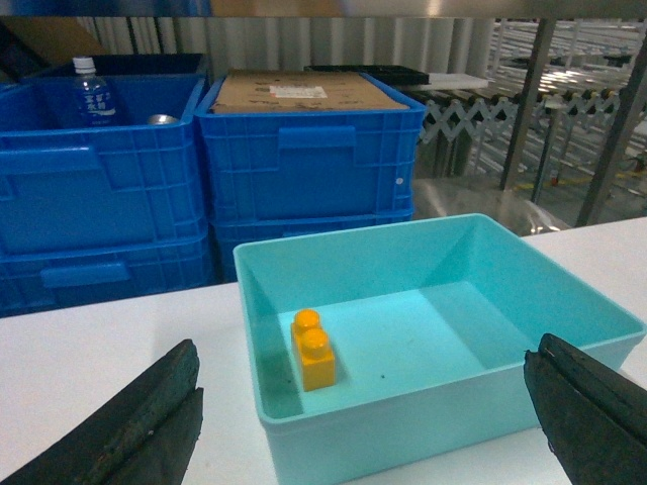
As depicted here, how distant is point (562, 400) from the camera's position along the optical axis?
0.296 feet

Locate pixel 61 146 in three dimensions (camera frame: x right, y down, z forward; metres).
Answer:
(-0.307, -0.122, 0.461)

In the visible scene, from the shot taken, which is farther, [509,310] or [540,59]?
[540,59]

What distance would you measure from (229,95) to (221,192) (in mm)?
177

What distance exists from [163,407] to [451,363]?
39.0 centimetres

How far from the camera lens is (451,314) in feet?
1.62

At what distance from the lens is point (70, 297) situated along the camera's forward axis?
561 mm

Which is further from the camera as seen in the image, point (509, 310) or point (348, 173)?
point (348, 173)

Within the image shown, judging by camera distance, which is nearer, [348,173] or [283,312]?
[283,312]

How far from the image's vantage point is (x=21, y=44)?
1089 mm

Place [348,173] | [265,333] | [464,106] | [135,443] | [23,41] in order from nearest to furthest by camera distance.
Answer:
[135,443], [265,333], [348,173], [23,41], [464,106]

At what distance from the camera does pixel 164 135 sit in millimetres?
487

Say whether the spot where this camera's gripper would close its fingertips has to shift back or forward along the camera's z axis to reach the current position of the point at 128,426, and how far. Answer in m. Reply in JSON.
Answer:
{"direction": "back", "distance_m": 0.030}

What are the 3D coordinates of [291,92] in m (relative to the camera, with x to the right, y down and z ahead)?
(-0.070, -0.282, 0.713)

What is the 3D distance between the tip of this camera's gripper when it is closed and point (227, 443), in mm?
301

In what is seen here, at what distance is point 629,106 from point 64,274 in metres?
1.26

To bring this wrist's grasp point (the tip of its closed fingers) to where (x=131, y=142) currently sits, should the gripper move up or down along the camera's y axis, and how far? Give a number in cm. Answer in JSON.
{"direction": "up", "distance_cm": 15.3}

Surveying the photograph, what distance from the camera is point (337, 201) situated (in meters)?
0.62

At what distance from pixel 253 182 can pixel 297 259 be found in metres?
0.17

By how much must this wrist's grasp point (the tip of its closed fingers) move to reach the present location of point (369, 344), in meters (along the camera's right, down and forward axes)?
(0.033, 0.077, 0.349)

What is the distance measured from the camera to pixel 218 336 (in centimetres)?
46.4

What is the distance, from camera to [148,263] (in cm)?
55.9

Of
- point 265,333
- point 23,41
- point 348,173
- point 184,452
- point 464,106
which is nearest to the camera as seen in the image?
point 184,452

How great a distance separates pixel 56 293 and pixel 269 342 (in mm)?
326

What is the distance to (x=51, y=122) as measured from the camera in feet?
2.58

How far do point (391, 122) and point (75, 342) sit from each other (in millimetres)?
482

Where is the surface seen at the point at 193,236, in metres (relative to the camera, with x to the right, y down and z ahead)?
(-0.190, -0.022, 0.562)
